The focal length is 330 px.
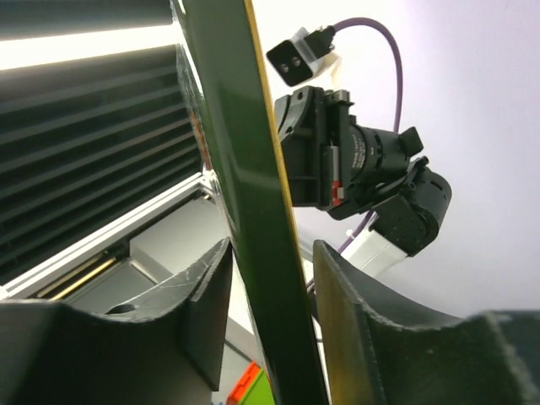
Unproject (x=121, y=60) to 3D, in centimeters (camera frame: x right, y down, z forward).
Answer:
(-99.4, -94.7, 211.0)

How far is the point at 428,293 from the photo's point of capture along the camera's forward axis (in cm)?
78.9

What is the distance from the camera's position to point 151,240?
3388 millimetres

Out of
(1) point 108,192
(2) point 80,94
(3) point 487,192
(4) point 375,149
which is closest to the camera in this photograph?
(4) point 375,149

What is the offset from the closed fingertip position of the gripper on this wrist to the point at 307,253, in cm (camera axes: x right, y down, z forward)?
(8.6, 10.8, 76.6)

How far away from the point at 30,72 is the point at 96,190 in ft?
3.484

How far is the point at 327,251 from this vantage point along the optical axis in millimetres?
123

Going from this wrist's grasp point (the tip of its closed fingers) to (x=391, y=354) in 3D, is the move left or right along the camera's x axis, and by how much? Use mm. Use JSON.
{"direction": "right", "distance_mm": 19}

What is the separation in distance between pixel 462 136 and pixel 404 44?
0.624 ft

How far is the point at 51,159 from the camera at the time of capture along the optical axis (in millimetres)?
2195

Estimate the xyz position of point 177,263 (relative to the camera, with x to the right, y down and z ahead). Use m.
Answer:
(-0.976, 0.550, 3.263)

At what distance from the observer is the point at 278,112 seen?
0.302 metres

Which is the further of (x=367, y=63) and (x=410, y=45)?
(x=367, y=63)

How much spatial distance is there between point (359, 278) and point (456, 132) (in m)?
0.593

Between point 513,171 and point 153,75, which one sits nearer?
point 513,171

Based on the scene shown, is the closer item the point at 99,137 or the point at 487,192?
the point at 487,192

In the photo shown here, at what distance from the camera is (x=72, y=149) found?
2297mm

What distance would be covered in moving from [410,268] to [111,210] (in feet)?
9.052

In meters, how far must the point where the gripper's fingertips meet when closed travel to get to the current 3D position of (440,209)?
0.248

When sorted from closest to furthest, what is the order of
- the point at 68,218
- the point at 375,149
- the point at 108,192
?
the point at 375,149, the point at 68,218, the point at 108,192

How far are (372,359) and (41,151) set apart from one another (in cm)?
251.6

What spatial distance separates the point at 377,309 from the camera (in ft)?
0.236

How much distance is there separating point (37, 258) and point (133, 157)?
1.032 metres

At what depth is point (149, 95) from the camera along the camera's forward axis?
98.29 inches

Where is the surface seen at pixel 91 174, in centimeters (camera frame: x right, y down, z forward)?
(-139.7, -25.3, 248.4)

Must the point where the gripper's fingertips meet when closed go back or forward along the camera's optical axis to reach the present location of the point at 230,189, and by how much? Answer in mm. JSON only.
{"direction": "back", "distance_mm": 55}

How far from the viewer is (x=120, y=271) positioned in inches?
129.41
